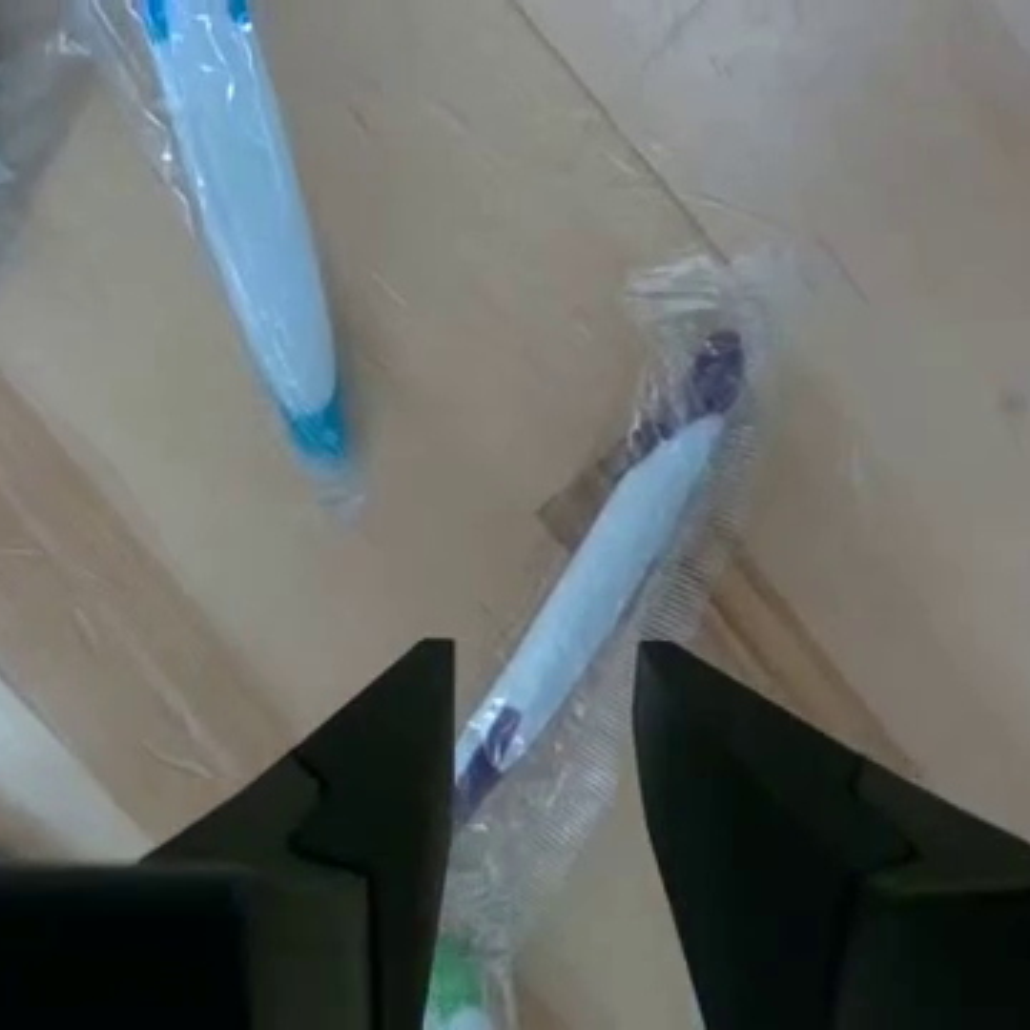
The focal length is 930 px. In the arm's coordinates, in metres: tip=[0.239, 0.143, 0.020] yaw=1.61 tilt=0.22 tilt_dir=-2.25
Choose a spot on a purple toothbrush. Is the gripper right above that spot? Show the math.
Purple toothbrush: at (607, 582)
Where the gripper would land: (563, 595)
Offset right in the image ≈ 0.006 m
Offset up in the image ≈ 0.003 m
Image right, in the arm's axes = (cos(yaw), sin(yaw)) = (cos(1.61), sin(1.61)) = (-0.039, 0.999)
Image up, in the arm's axes = (-sin(yaw), cos(yaw)) = (-0.999, -0.039)
Move = offset right × image right + offset up × image up = 0.006 × (-0.039, 0.999) + 0.003 × (-0.999, -0.039) = (-0.003, 0.006) m
Target = tip + move = (0.239, 0.143) + (-0.003, 0.006) = (0.236, 0.149) m
Length of the move = √((-0.003)² + 0.006²) = 0.007 m
Lined up (within 0.02 m)? 0.007 < 0.02, so yes
